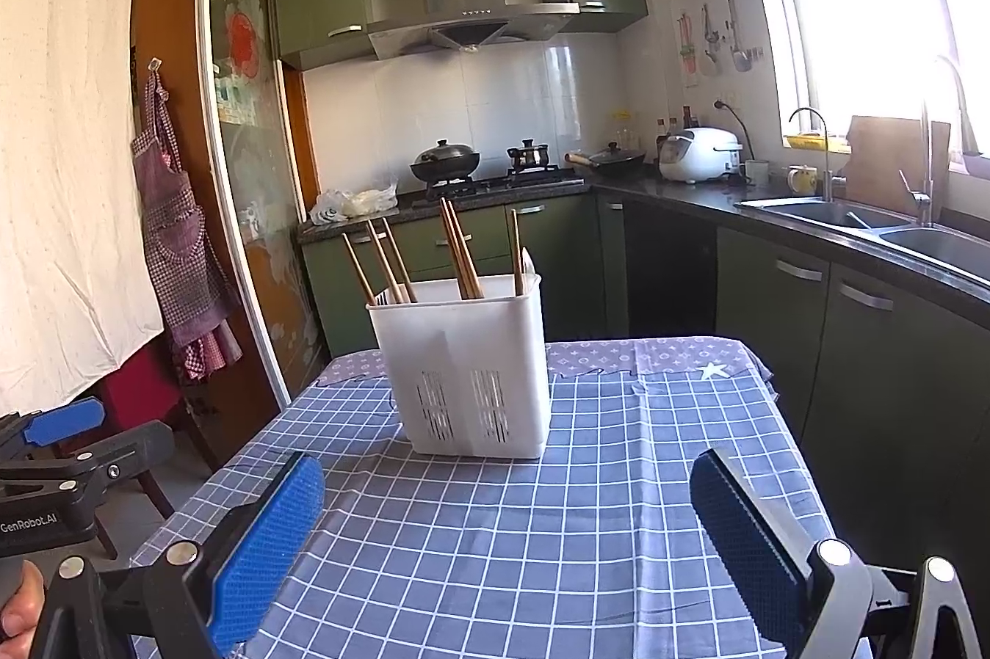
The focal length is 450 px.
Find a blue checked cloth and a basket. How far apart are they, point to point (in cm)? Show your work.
Blue checked cloth: pixel (474, 630), depth ≈ 24.4 cm
Basket: pixel (466, 364), depth ≈ 36.8 cm
Difference in the image plane ≈ 16.4 cm
Depth difference = 36.8 − 24.4 = 12.4 cm
Straight-line distance = √(difference in the image plane² + depth difference²) = √(16.4² + 12.4²) = 20.6 cm
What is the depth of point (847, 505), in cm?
67.3
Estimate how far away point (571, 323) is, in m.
2.07
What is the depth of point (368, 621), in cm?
25.3
